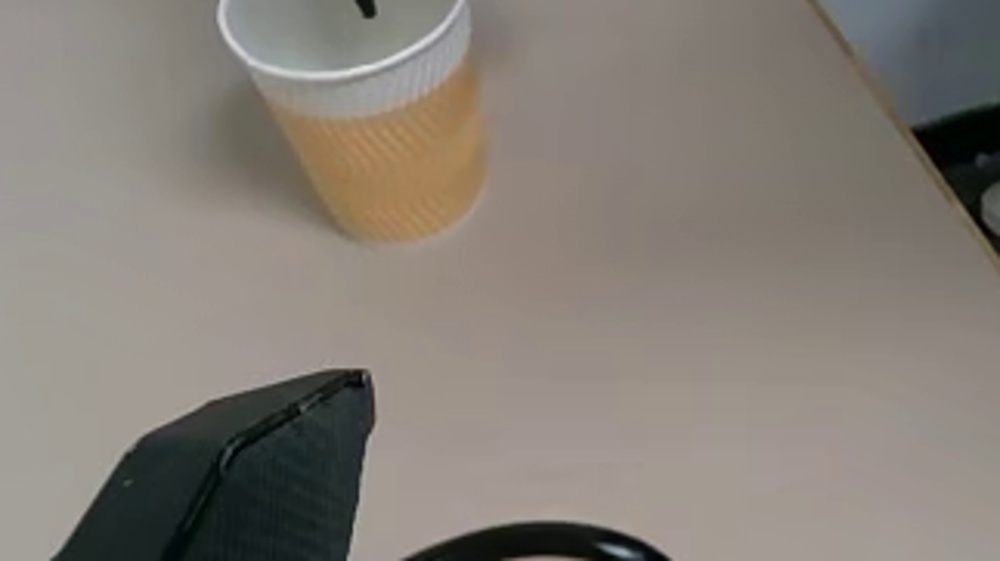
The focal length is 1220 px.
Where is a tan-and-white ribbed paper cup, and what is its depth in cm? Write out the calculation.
Location: (373, 97)
Edges: (265, 94), (474, 73)
Size in the image = sqrt((474 - 265)^2 + (94 - 73)^2) = 210 px
Actual size: about 6.0 cm
Depth = focal length * actual size / size in the image = 1220 * 6.0 / 210 = 34.9 cm
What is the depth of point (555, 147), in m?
0.41
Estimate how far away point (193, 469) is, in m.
0.07
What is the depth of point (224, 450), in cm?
7.7
